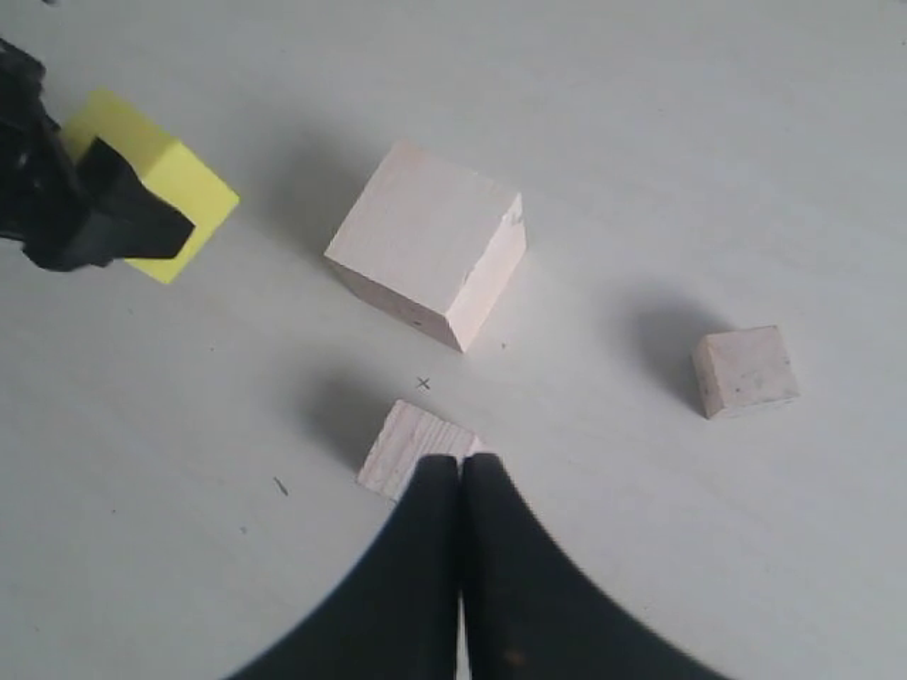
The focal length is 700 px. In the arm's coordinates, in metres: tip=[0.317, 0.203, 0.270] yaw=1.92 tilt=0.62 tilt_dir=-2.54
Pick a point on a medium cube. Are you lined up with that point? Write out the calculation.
Medium cube: at (414, 432)
Where the gripper would land if lowered straight down: (533, 495)
Gap right in the picture: about -0.061 m
Gap up in the picture: about 0.032 m
Picture right, in the arm's axes = (cos(yaw), sin(yaw)) = (cos(1.92), sin(1.92)) = (-0.342, 0.940)
Picture up, in the arm's axes = (-sin(yaw), cos(yaw)) = (-0.940, -0.342)
Move = gap right * picture right + gap up * picture up = -0.061 * (-0.342, 0.940) + 0.032 * (-0.940, -0.342) = (-0.009, -0.068) m
New position = tip + move = (0.317, 0.203) + (-0.009, -0.068) = (0.308, 0.135) m
Length of the move = sqrt((-0.009)^2 + (-0.068)^2) = 0.069 m
Lined up (within 0.02 m)? 0.069 >= 0.02, so no
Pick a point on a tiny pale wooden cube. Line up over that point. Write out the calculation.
Tiny pale wooden cube: at (744, 371)
Where the gripper would land if lowered straight down: (533, 495)
Gap right in the picture: about 0.112 m
Gap up in the picture: about 0.065 m
Picture right, in the arm's axes = (cos(yaw), sin(yaw)) = (cos(1.92), sin(1.92)) = (-0.342, 0.940)
Picture up, in the arm's axes = (-sin(yaw), cos(yaw)) = (-0.940, -0.342)
Move = gap right * picture right + gap up * picture up = 0.112 * (-0.342, 0.940) + 0.065 * (-0.940, -0.342) = (-0.099, 0.083) m
New position = tip + move = (0.317, 0.203) + (-0.099, 0.083) = (0.218, 0.286) m
Length of the move = sqrt((-0.099)^2 + 0.083^2) = 0.129 m
Lined up already (within 0.02 m)? 0.129 >= 0.02, so no
